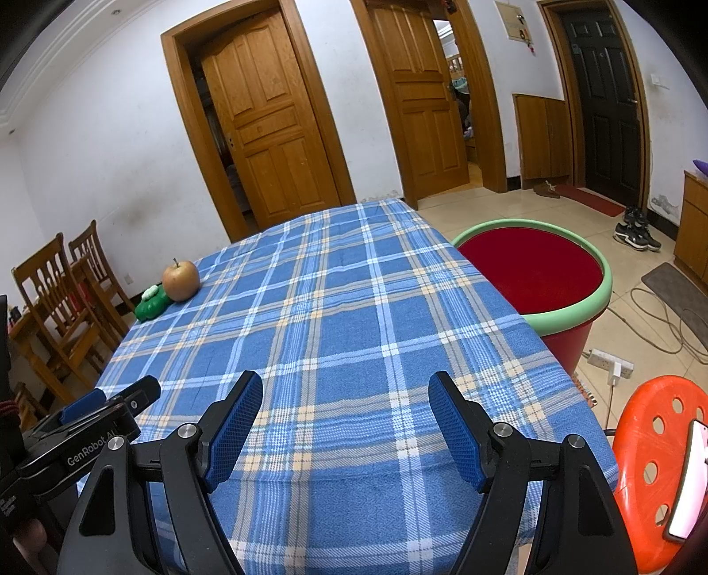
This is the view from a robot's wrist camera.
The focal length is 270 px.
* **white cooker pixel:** not in frame
* **lens-to-spot at (400, 390) distance:** 18 cm
* **the spot at (364, 76) depth:** 136 cm
* **red tub pixel:** (535, 270)
